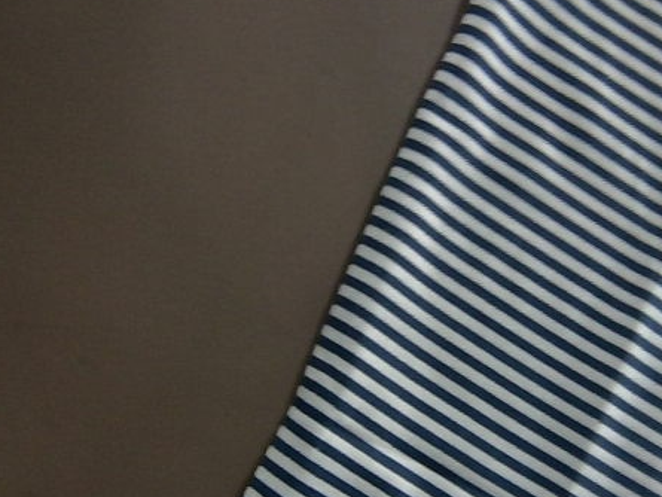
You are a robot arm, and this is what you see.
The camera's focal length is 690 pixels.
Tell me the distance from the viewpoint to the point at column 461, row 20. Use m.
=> 0.21 m.
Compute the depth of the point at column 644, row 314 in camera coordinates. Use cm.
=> 21 cm.
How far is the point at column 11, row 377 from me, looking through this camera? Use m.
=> 0.19 m.
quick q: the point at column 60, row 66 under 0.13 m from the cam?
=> No.
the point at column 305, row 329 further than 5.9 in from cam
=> Yes.
